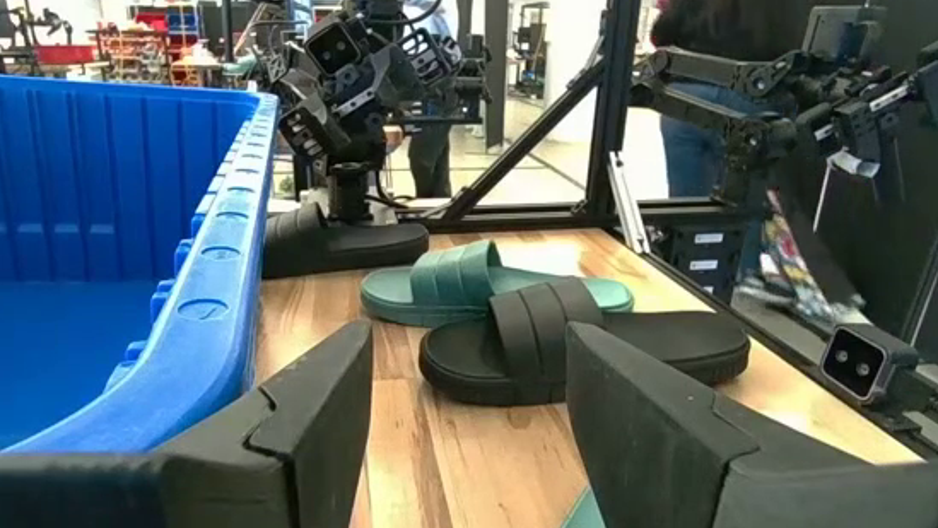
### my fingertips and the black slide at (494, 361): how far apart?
0.315 m.

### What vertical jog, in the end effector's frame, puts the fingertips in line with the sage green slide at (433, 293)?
Down by 0.150 m.

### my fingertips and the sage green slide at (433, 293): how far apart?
0.393 m.

